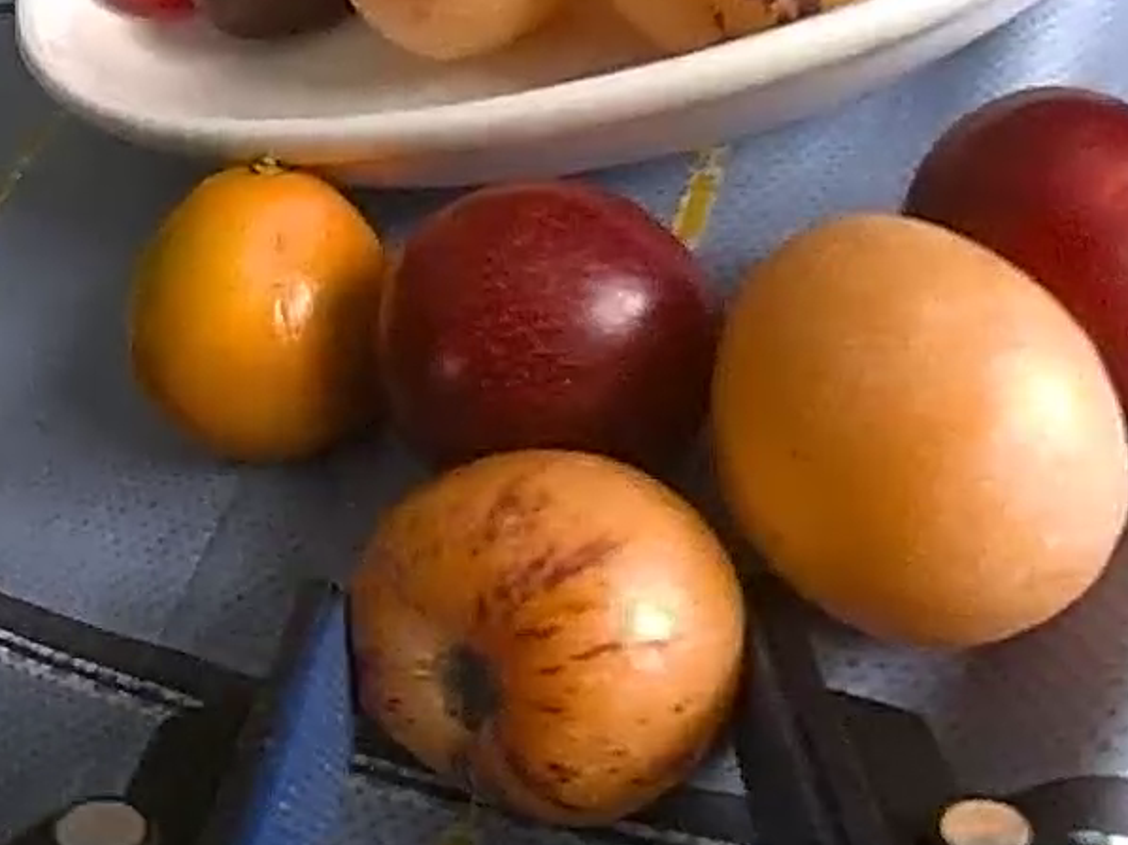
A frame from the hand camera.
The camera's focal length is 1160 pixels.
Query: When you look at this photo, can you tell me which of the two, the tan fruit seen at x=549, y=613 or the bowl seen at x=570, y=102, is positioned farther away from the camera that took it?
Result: the bowl
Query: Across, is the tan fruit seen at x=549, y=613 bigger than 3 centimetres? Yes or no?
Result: yes
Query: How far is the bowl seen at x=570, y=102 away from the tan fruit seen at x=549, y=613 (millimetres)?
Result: approximately 63 millimetres
